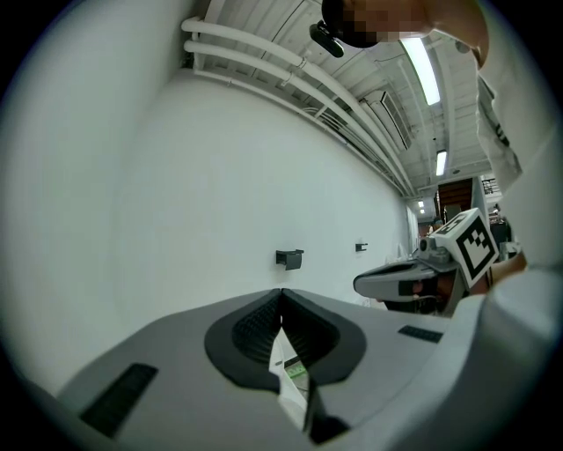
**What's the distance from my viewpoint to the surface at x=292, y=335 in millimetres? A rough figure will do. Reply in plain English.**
In this image, the depth of the surface at x=292, y=335 is roughly 84 mm.

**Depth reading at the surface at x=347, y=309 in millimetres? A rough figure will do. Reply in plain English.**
In this image, the depth of the surface at x=347, y=309 is roughly 64 mm.

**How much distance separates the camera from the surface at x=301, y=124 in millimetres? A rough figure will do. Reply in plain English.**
The surface at x=301, y=124 has a depth from the camera of 1219 mm.

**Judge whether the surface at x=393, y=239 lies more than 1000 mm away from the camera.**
Yes

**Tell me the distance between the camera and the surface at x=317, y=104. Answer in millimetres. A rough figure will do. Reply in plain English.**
The surface at x=317, y=104 sits 1311 mm from the camera.

